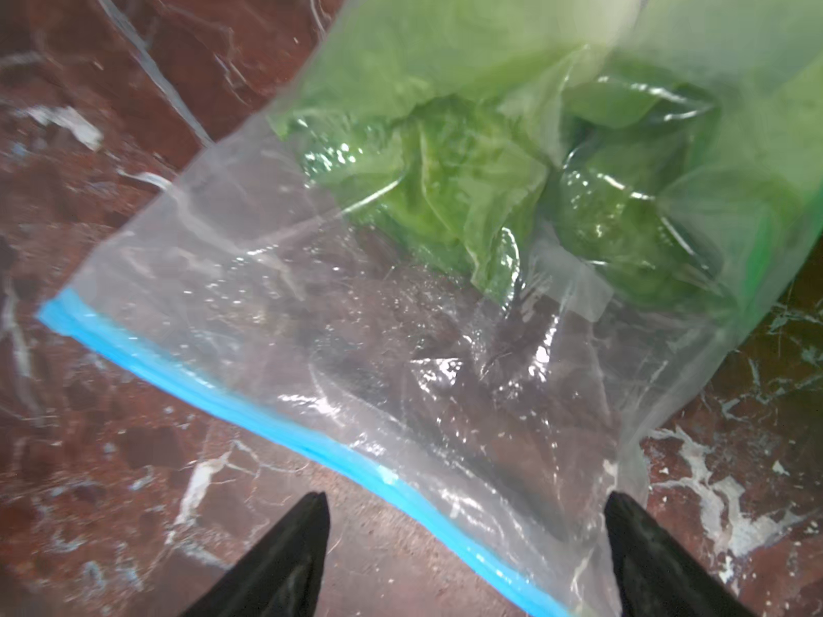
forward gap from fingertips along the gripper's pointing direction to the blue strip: 4.2 inches
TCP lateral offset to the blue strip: 8.8 inches to the left
